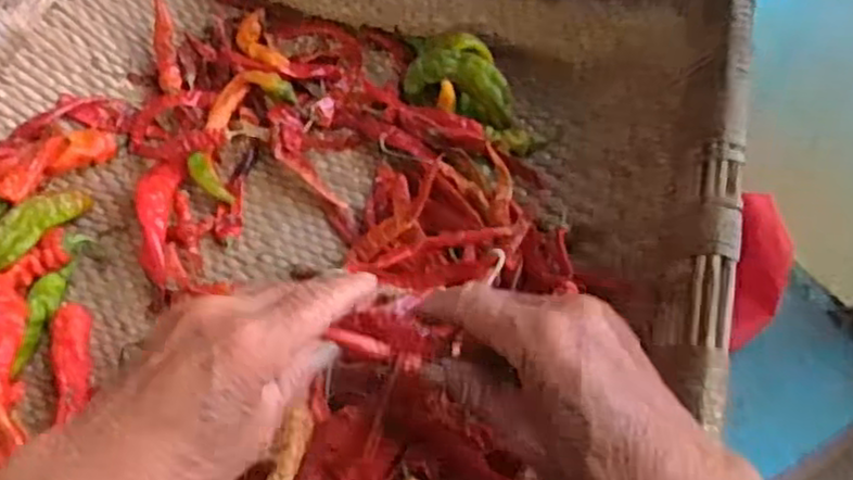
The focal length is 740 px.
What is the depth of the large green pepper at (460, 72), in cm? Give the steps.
Edge pixels: (401, 87), (510, 87)
Real size ≈ 9.2 cm
Size in pixels = 510 - 401 = 109 px
Depth = focal length × real size / size in pixels = 740 × 9.2 / 109 = 62.5 cm
